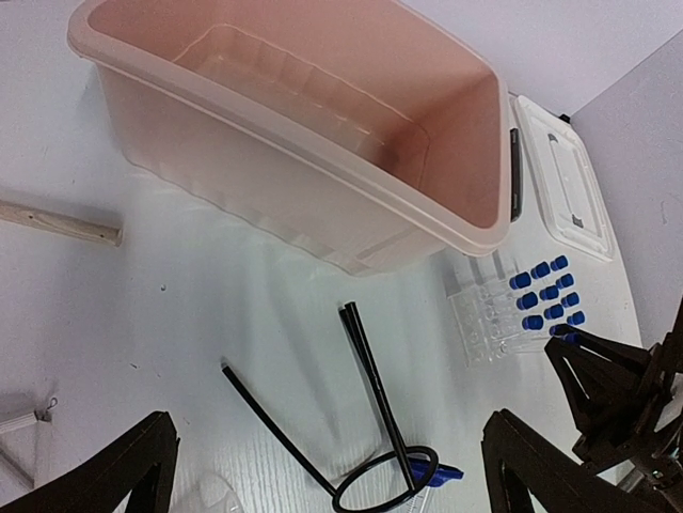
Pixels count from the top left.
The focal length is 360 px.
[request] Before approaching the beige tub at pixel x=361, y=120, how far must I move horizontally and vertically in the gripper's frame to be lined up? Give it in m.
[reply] Right by 0.032 m and up by 0.054 m.
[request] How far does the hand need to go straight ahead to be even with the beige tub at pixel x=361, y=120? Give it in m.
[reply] ~0.337 m.
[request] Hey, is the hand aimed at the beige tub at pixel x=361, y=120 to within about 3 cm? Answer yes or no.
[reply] No.
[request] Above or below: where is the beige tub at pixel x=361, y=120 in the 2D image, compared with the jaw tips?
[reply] Above.
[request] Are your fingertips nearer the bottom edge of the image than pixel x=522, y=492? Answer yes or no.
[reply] No.
